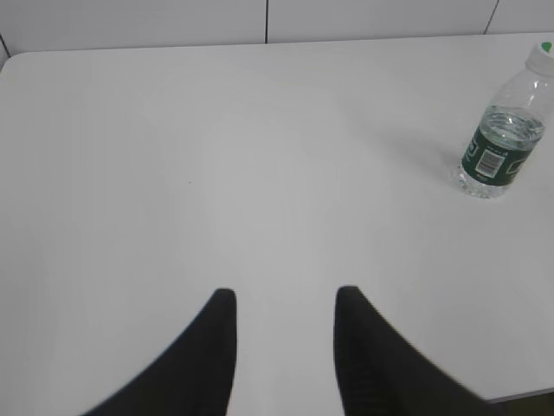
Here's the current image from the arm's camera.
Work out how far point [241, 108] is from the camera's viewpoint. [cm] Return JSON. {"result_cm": 54.5}
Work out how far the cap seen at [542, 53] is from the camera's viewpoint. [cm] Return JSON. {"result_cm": 36.3}
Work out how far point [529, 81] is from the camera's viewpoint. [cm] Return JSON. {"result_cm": 37.9}
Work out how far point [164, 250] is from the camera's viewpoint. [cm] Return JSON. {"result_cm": 40.5}
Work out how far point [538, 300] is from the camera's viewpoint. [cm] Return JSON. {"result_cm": 37.3}
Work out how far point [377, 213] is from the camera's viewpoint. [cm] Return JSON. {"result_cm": 43.4}
